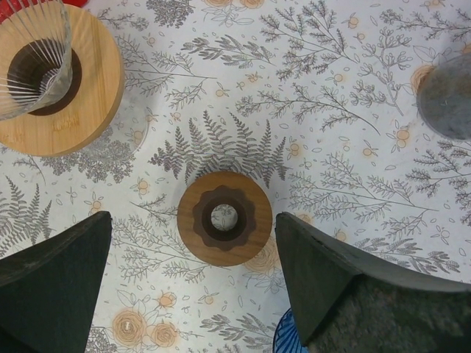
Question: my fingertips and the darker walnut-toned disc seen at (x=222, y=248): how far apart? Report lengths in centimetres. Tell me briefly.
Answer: The darker walnut-toned disc seen at (x=222, y=248) is 19 cm away.

